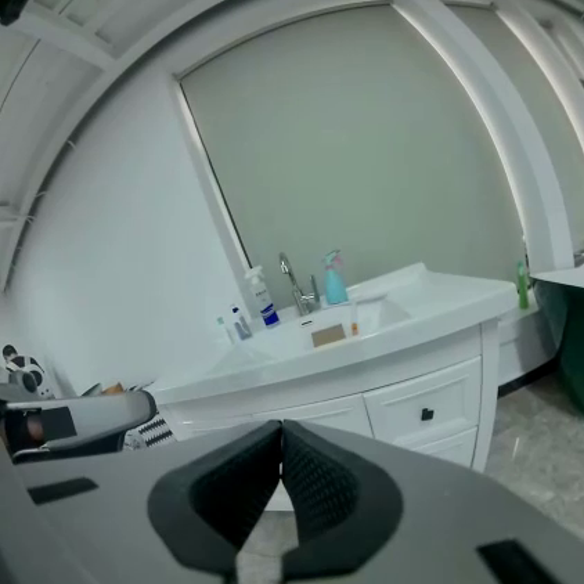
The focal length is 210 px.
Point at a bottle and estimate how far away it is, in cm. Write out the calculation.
Position in the image: (256, 283)
Endpoints: (252, 267), (271, 325)
Span in the image = sqrt((271 - 252)**2 + (325 - 267)**2) = 61 px
Actual span ~ 24.8 cm
Distance from the camera = focal length * actual span / span in the image = 210 * 24.8 / 61 = 85.4 cm
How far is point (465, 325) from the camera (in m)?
0.33
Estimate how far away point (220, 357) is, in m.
0.76
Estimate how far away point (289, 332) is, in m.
0.83
